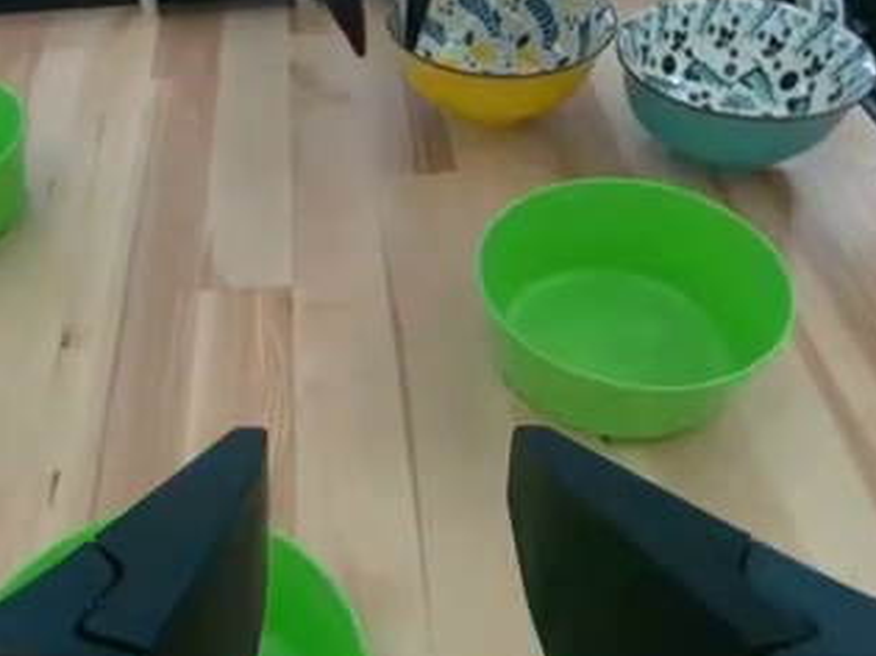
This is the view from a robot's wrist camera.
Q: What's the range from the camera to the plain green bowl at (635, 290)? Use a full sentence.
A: The estimated depth of the plain green bowl at (635, 290) from the camera is 403 mm.
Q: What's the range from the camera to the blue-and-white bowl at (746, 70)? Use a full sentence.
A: The estimated depth of the blue-and-white bowl at (746, 70) from the camera is 486 mm.
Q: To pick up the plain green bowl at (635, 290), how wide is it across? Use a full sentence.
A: Width-wise, the plain green bowl at (635, 290) comes in at 117 mm.
